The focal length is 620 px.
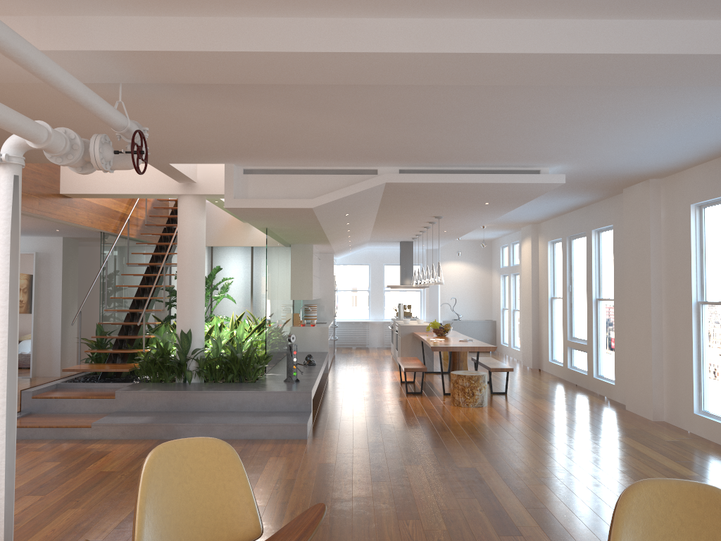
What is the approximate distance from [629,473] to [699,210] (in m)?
2.96

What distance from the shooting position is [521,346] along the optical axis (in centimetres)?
1289

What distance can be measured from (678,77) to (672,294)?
392 centimetres

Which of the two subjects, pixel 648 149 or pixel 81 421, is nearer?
pixel 648 149

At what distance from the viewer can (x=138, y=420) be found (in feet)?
20.4

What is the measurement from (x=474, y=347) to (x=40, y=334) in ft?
23.7

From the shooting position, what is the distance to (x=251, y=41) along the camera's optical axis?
3105 mm

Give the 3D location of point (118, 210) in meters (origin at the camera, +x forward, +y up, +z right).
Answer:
(9.16, 0.88, -3.55)

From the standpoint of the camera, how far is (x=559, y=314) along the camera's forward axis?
10.7 m

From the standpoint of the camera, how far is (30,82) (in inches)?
140

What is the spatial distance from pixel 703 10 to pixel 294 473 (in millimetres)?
4062

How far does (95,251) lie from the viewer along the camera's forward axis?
465 inches

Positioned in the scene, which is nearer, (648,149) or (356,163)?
(648,149)

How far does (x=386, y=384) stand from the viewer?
9605 millimetres

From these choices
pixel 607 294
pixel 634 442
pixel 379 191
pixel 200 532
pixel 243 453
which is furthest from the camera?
pixel 607 294

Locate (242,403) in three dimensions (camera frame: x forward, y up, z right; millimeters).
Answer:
(6660, -1423, -1258)

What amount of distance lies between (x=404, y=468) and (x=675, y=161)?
394 centimetres

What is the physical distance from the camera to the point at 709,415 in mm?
6155

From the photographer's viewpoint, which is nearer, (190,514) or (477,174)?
(190,514)

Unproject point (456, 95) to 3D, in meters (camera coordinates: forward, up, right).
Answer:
(4.05, 1.13, 0.62)

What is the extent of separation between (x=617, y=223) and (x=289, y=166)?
14.8 feet

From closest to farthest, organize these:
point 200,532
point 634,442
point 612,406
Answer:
point 200,532, point 634,442, point 612,406

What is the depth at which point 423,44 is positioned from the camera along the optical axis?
311 centimetres
